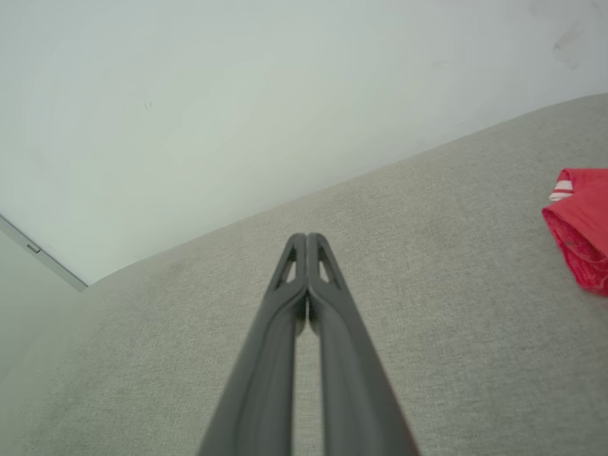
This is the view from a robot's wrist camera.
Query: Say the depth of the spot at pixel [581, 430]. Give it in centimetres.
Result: About 16.1 centimetres from the camera.
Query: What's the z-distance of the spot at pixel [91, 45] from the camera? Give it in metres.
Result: Close to 0.586 metres.
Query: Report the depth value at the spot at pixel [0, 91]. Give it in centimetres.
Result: The spot at pixel [0, 91] sits about 66.0 centimetres away.
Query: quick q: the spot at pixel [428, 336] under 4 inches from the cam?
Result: No
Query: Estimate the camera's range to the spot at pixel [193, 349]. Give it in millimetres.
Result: I'd say 340 millimetres.
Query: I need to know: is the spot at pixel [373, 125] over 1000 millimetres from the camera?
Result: No
